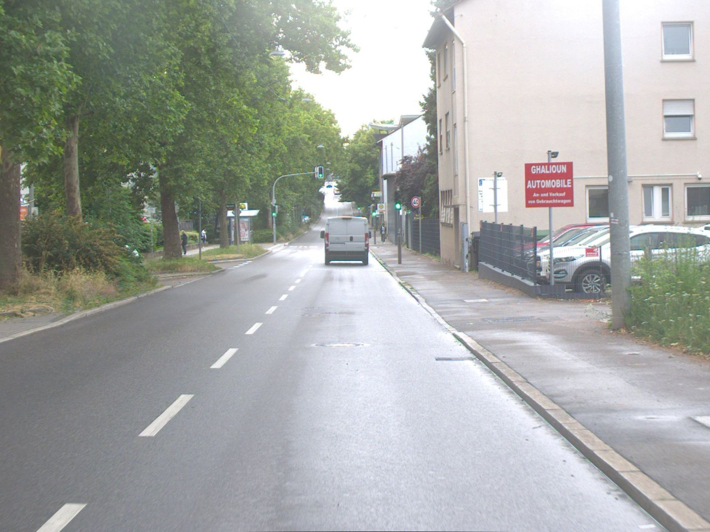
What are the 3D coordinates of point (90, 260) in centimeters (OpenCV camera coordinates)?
(-597, -13, 3433)

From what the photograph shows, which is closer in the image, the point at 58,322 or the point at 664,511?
the point at 664,511

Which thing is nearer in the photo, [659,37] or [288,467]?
[288,467]

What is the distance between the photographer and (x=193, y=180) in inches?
2212

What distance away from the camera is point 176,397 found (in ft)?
47.6

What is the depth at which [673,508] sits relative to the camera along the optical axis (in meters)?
8.28

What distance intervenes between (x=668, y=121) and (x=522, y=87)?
547 centimetres

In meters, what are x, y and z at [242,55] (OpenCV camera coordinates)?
(-4.13, -7.70, 55.81)

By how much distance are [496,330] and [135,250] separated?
44.8 ft

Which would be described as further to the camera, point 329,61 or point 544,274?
point 329,61

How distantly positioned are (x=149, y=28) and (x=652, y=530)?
25.0 metres

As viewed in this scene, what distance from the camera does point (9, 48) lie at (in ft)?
83.0

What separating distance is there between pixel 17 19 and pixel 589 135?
3325 cm

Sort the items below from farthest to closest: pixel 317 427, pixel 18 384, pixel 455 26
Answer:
pixel 455 26 → pixel 18 384 → pixel 317 427

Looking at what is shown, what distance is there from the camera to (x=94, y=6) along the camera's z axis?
26.1m

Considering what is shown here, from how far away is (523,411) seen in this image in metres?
13.4

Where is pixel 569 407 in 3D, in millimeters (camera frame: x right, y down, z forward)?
(1861, 1216, 13143)

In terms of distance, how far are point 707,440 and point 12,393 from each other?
7.09 meters

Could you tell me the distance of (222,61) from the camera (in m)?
54.1

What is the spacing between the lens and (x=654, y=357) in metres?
17.8

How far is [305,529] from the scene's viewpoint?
8.04 m

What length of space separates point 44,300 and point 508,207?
21.8 metres

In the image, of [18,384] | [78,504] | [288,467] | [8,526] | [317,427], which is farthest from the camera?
[18,384]
